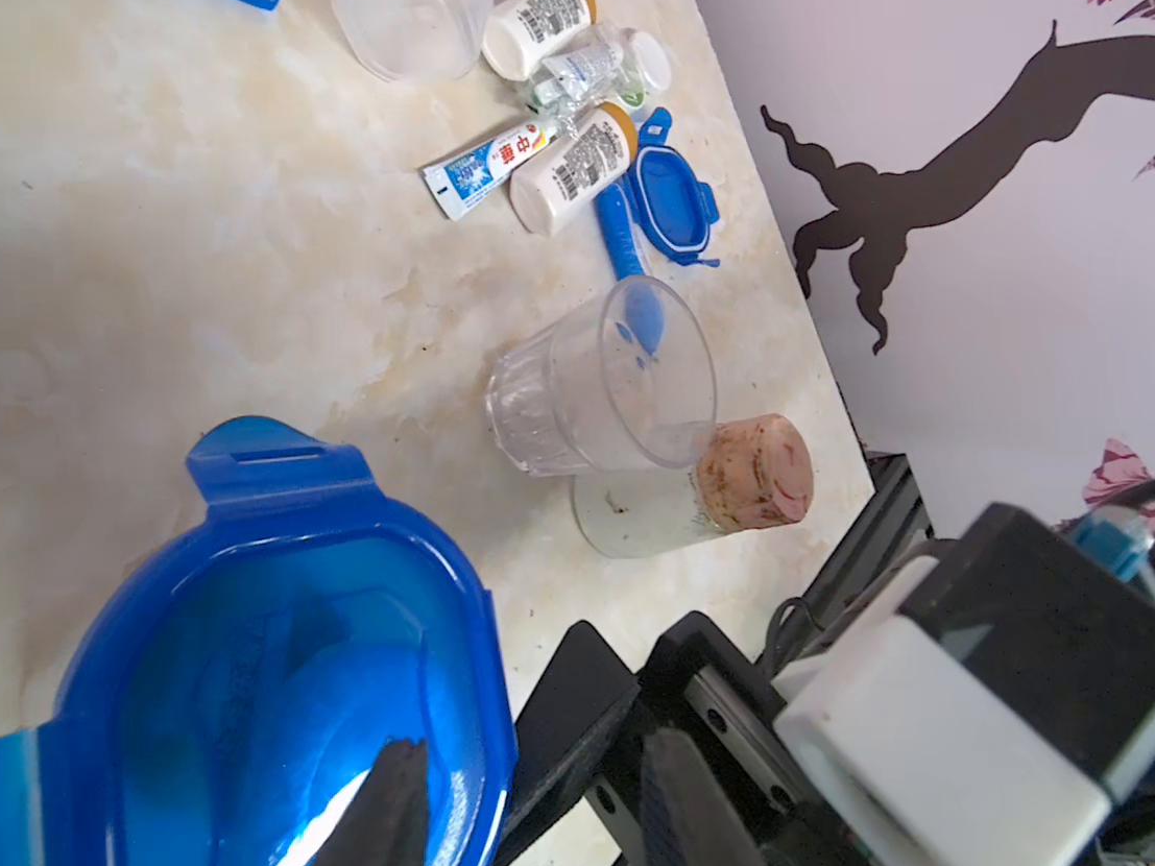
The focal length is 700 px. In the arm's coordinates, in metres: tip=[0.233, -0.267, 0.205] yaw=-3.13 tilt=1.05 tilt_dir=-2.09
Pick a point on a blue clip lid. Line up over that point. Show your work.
Blue clip lid: pixel (279, 704)
Spot straight below the gripper: (144, 720)
Error right in the image ≈ -0.018 m, ignoring height (the point only appears right of the landing spot because of the viewpoint)
Error up in the image ≈ 0.008 m
Image right, in the arm's axes = (cos(yaw), sin(yaw)) = (cos(-3.13), sin(-3.13)) = (-1.000, -0.012)
Image up, in the arm's axes = (-sin(yaw), cos(yaw)) = (0.012, -1.000)
Move = error right * image right + error up * image up = -0.018 * (-1.000, -0.012) + 0.008 * (0.012, -1.000) = (0.018, -0.008) m
Target = tip + move = (0.233, -0.267) + (0.018, -0.008) = (0.251, -0.275) m
Length of the move = sqrt(0.018^2 + (-0.008)^2) = 0.01970 m
Lined up before the move (within 0.02 m)? 0.01970 < 0.02, so yes
